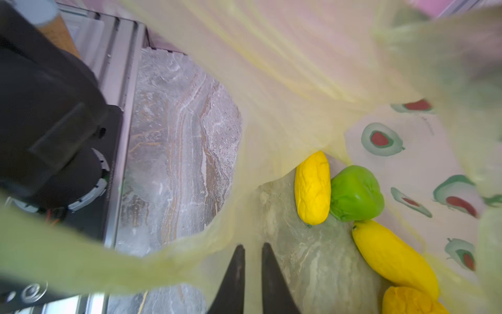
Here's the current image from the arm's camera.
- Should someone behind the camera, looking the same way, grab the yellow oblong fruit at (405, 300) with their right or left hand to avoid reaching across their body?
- Right.
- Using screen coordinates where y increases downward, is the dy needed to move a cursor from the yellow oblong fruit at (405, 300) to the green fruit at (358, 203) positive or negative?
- Negative.
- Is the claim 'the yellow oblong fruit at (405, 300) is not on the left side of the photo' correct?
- Yes.
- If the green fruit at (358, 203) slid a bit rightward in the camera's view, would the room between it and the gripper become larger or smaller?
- Larger.
